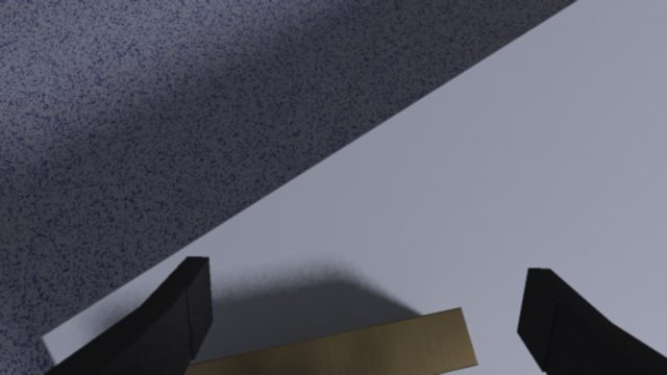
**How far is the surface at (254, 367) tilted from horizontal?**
0 deg.

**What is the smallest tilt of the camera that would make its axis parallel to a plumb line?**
22 deg.

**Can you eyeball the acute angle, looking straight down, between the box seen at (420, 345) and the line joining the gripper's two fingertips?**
13 deg.

